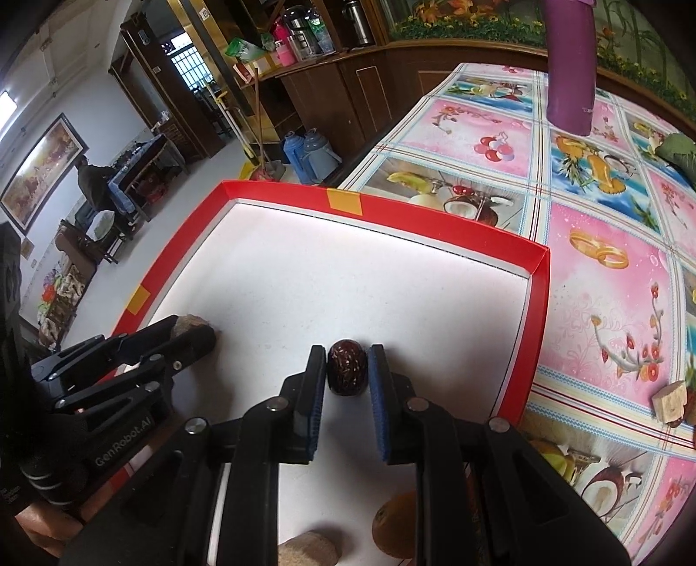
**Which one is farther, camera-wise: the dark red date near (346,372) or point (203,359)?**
Point (203,359).

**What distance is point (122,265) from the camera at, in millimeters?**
2227 millimeters.

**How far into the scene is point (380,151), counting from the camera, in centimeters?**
22.1 centimeters.

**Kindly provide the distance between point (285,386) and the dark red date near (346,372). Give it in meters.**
0.032 meters.

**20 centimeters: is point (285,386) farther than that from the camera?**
No.

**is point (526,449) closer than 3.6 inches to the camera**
Yes.

